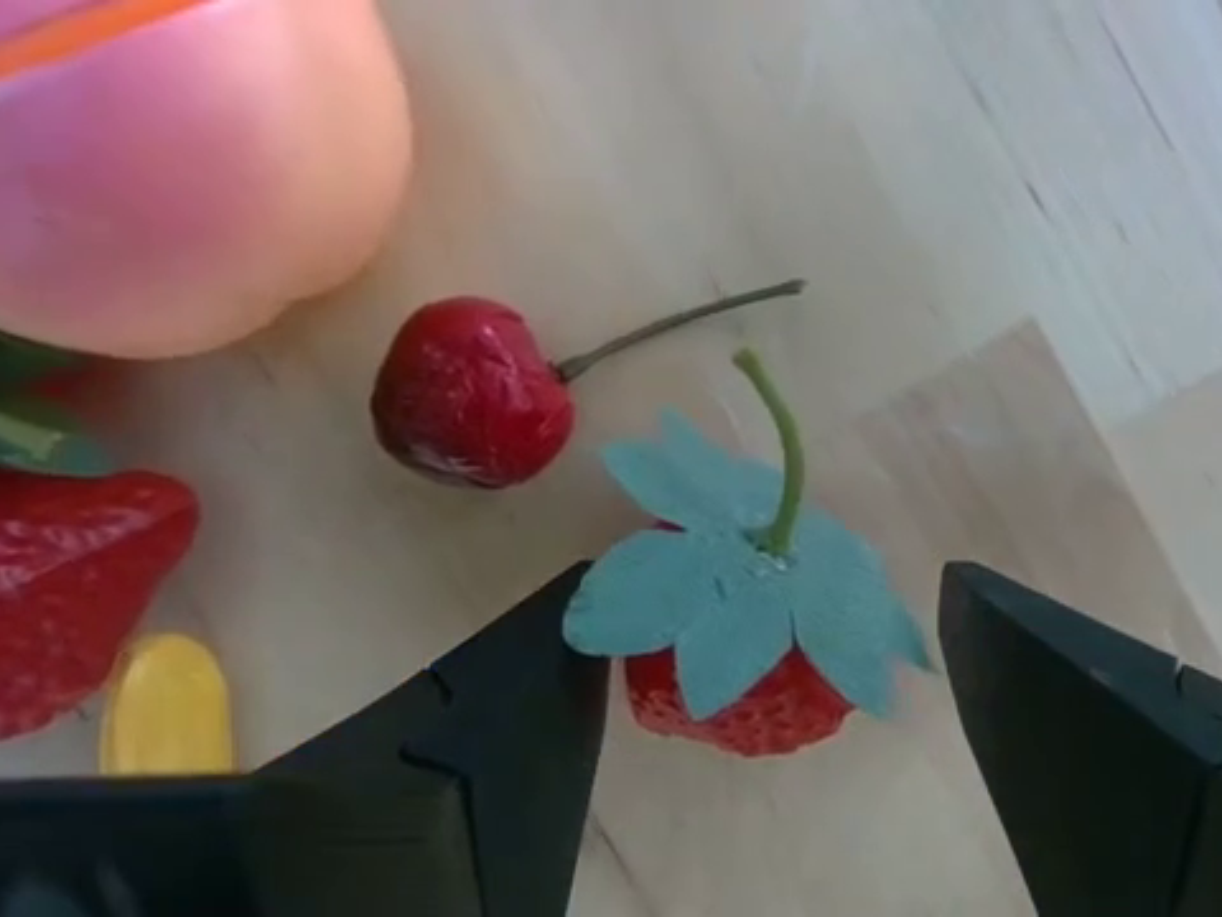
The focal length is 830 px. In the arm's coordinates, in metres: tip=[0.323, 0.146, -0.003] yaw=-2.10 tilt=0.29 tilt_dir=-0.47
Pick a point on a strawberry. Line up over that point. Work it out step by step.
Strawberry: at (729, 686)
Spot straight below the gripper: (797, 595)
Error right in the picture ≈ -0.009 m
Error up in the picture ≈ -0.008 m
Picture right, in the arm's axes = (cos(yaw), sin(yaw)) = (cos(-2.10), sin(-2.10)) = (-0.505, -0.863)
Picture up, in the arm's axes = (-sin(yaw), cos(yaw)) = (0.863, -0.505)
Move = error right * picture right + error up * picture up = -0.009 * (-0.505, -0.863) + (-0.008) * (0.863, -0.505) = (-0.002, 0.012) m
Target = tip + move = (0.323, 0.146) + (-0.002, 0.012) = (0.321, 0.158) m
Distance to move = sqrt((-0.002)^2 + 0.012^2) = 0.012 m
Lined up before moving (within 0.02 m)? 0.012 < 0.02, so yes
